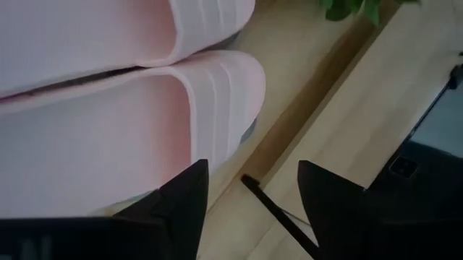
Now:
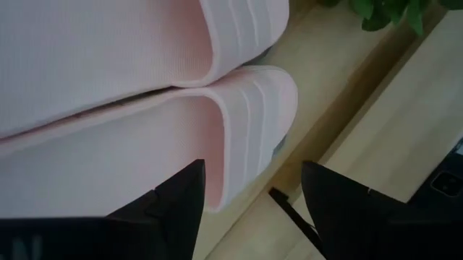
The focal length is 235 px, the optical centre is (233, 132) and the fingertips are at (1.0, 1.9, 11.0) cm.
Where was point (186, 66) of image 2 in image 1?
[149, 45]
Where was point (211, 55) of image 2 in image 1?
[174, 34]
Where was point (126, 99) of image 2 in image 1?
[88, 78]
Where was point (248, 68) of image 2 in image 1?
[214, 52]
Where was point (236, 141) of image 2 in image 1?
[203, 121]
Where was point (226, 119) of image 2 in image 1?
[191, 98]
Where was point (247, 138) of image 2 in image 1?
[214, 119]
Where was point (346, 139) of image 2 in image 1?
[313, 125]
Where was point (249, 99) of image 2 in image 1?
[216, 81]
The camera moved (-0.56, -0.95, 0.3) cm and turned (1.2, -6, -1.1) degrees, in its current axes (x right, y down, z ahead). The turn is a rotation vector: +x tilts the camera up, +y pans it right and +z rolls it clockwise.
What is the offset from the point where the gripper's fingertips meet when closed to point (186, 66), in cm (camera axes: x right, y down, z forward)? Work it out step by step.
Match in image 1: (149, 45)
Lens distortion: small
Without the rotation = (149, 45) rotated by (-1.2, 6, 1.1) degrees = (178, 52)
Disparity in y = 52 - 66 = -14 px
Pixels from centre = 52 - 132 = -80 px
Depth = (focal length * move down - pixels from centre * move ahead) / disparity = (235 * (-0.95) - (-80) * 0.3) / (-14) = (-223.25 - (-24)) / (-14) = -199.25 / (-14) = 14.2 cm
Right of the camera = (x - centre x) * depth / focal length = (186 - 233) * 14.2 / 235 = -2.8 cm
Down from the camera = (y - centre y) * depth / focal length = (66 - 132) * 14.2 / 235 = -4.0 cm
From the fingertips = (right, down, depth) - fingertips = (-2.8, -4.0, 14.2) - (1.0, 1.9, 11.0) = (-3.8, -5.9, 3.2) cm
Between the fingers? no
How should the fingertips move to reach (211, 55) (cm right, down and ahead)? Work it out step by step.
Match in image 1: (174, 34)
Lens distortion: small
Without the rotation = (174, 34) rotated by (-1.2, 6, 1.1) degrees = (202, 41)
Disparity in y = 41 - 55 = -14 px
Pixels from centre = 41 - 132 = -91 px
Depth = (focal length * move down - pixels from centre * move ahead) / disparity = (235 * (-0.95) - (-91) * 0.3) / (-14) = (-223.25 - (-27.3)) / (-14) = -195.95 / (-14) = 14.0 cm
Right of the camera = (x - centre x) * depth / focal length = (211 - 233) * 14.0 / 235 = -1.3 cm
Down from the camera = (y - centre y) * depth / focal length = (55 - 132) * 14.0 / 235 = -4.6 cm
From the fingertips = (right, down, depth) - fingertips = (-1.3, -4.6, 14.0) - (1.0, 1.9, 11.0) = (-2.3, -6.5, 3.0) cm
Between the fingers? no
